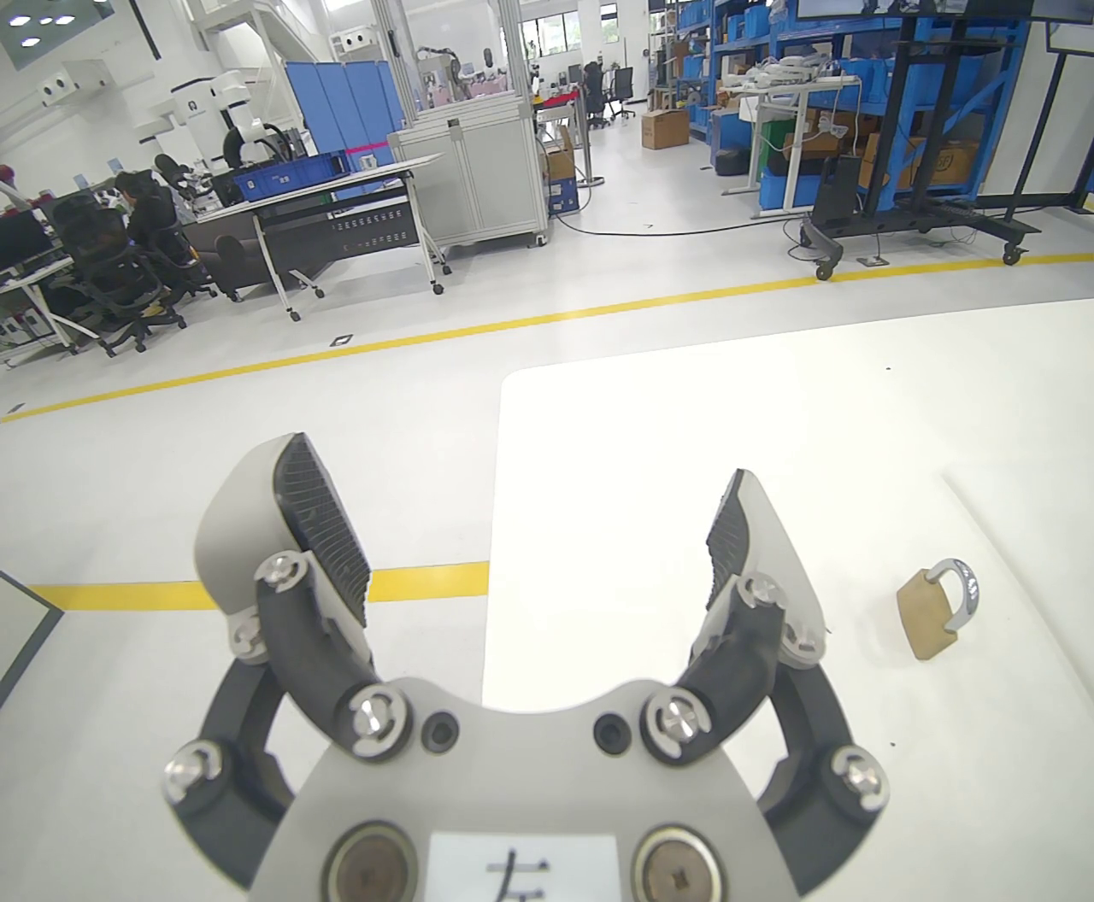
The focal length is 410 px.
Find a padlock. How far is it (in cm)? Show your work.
Pixel: (933, 609)
Edges: (924, 569), (955, 641)
Apparent size = sqrt((955 - 924)**2 + (641 - 569)**2) = 78 px
Real size ~ 4.2 cm
Depth = focal length * real size / apparent size = 410 * 4.2 / 78 = 22.1 cm
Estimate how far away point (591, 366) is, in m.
0.491
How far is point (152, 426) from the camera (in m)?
2.153
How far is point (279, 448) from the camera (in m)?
0.101
